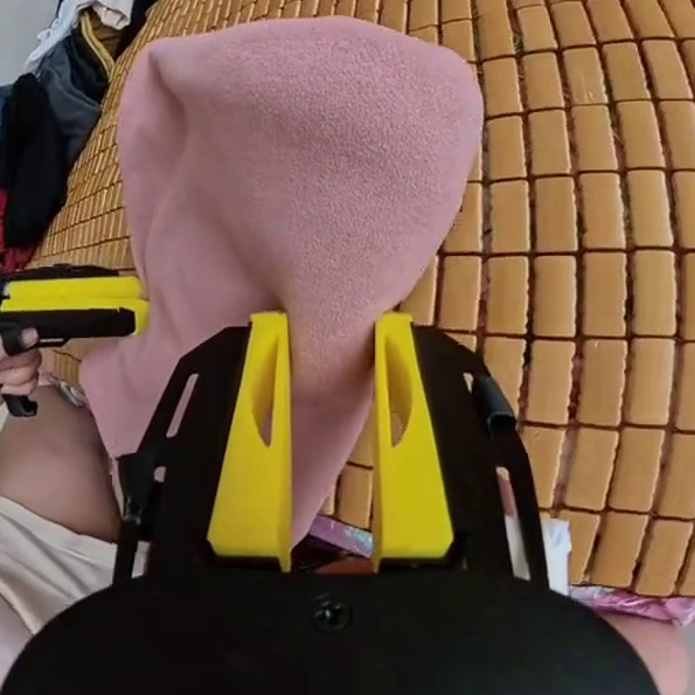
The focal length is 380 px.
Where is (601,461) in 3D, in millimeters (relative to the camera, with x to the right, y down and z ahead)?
(112, 52, 146)

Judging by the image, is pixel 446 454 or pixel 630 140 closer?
pixel 446 454

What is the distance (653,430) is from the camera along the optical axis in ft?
0.439

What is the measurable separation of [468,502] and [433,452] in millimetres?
13

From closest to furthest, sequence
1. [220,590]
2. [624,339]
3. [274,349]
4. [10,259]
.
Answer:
[220,590]
[274,349]
[624,339]
[10,259]

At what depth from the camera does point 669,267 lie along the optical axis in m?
0.130

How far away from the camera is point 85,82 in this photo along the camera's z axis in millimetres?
452

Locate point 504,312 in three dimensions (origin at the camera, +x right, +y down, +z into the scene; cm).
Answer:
(7.4, -1.6, 17.1)

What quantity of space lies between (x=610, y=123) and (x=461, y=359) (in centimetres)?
15.4

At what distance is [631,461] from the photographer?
0.138 m

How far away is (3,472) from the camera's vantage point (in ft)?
1.291

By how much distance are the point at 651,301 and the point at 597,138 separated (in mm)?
82

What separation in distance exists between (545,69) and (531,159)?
5.7cm

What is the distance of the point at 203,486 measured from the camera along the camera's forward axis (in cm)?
6.8

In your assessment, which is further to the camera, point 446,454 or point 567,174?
point 567,174

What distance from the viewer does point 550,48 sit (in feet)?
0.498

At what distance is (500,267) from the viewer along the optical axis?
0.172 metres

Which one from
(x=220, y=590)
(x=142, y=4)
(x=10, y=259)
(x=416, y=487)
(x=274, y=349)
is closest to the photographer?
(x=220, y=590)

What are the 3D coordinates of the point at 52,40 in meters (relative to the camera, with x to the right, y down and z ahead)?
(-0.535, -0.542, 0.416)

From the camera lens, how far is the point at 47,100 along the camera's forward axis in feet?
1.450

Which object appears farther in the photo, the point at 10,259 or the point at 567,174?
the point at 10,259

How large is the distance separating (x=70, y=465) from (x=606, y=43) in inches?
27.23

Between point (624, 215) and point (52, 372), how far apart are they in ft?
2.239
